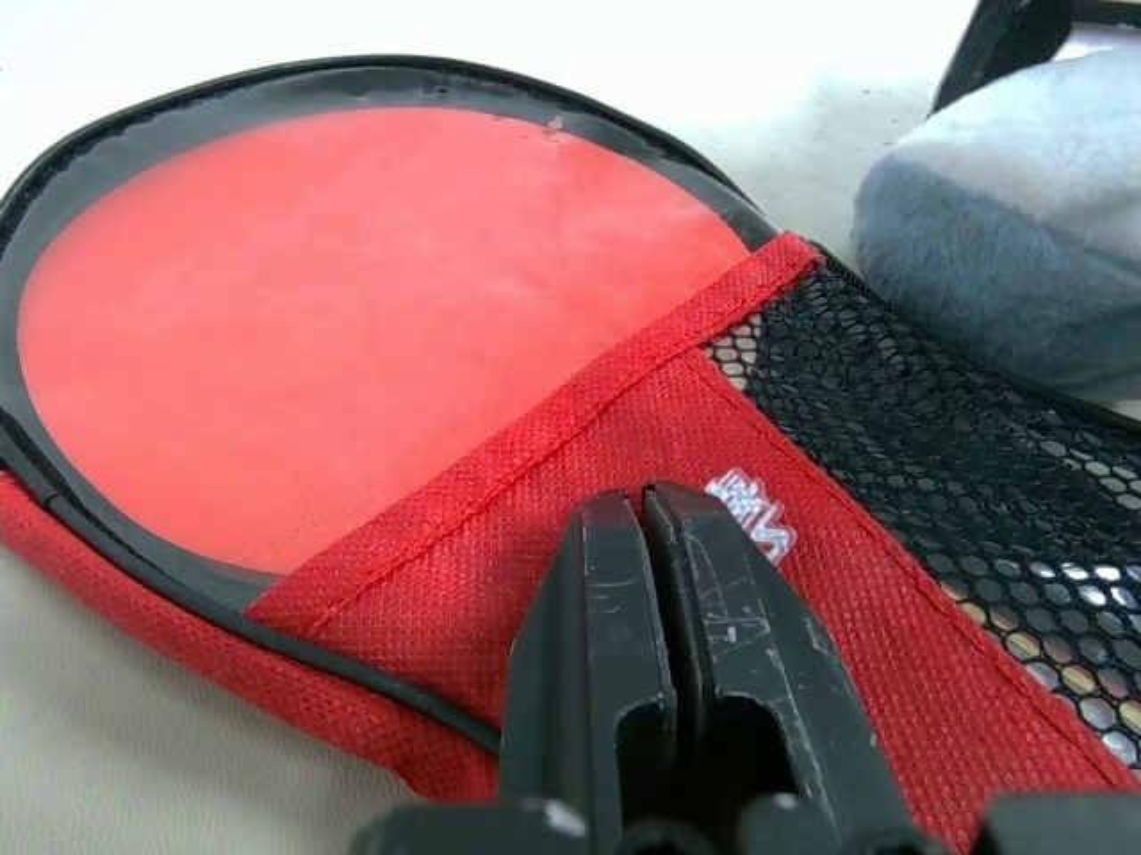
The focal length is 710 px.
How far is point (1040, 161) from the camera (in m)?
0.124
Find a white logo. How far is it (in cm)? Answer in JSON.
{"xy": [742, 494], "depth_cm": 10.9}
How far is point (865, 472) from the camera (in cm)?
11.4
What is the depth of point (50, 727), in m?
0.095
